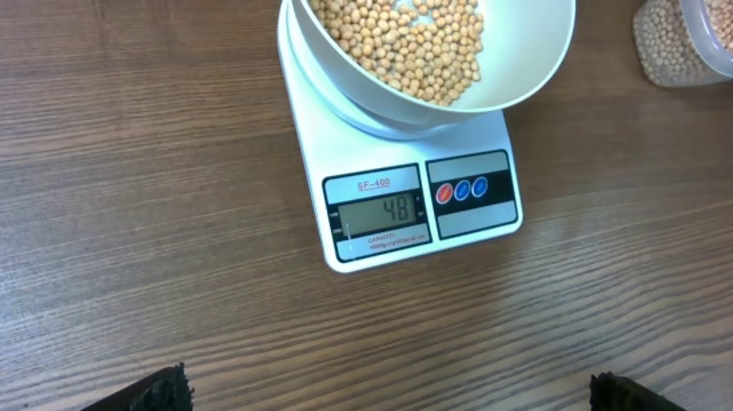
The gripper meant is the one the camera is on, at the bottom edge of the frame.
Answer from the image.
Which is closest to the pincers, the scale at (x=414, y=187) or the bowl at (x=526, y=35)? Reply in plain English. It's the scale that's closer.
